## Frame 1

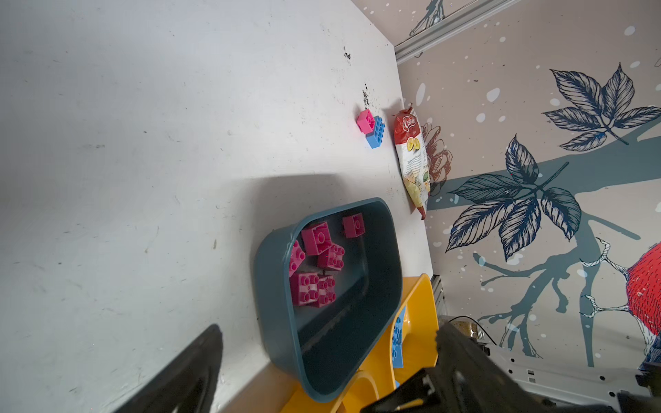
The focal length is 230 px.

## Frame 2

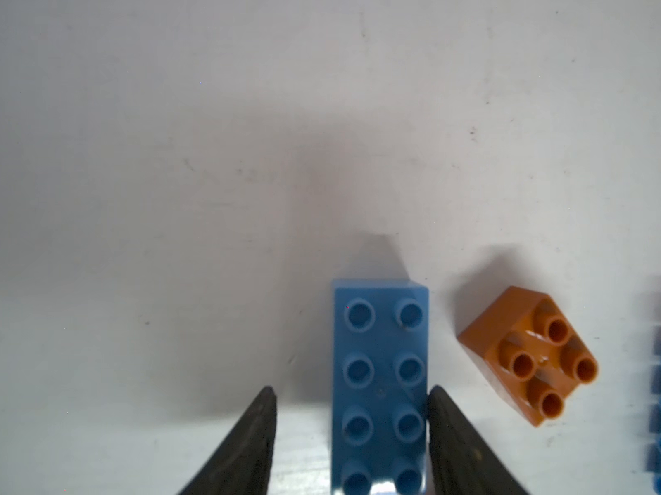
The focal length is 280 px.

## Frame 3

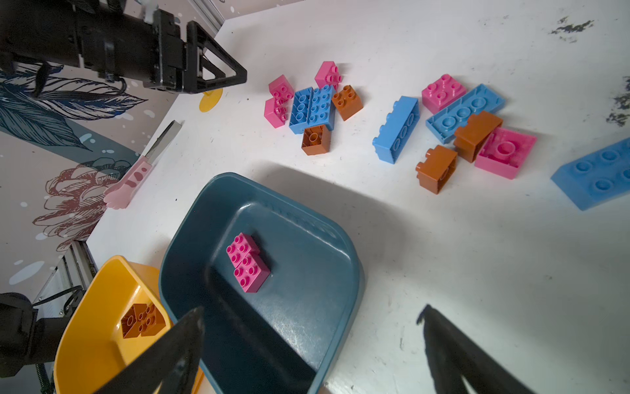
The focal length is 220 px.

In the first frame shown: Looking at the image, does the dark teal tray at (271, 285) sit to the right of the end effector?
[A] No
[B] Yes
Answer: [A]
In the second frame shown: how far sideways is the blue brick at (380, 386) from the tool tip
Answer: 0.010 m right
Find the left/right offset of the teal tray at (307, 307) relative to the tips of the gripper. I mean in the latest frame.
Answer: 0.005 m left
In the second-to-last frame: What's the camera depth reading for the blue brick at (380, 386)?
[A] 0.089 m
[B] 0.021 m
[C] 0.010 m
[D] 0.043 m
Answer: [A]
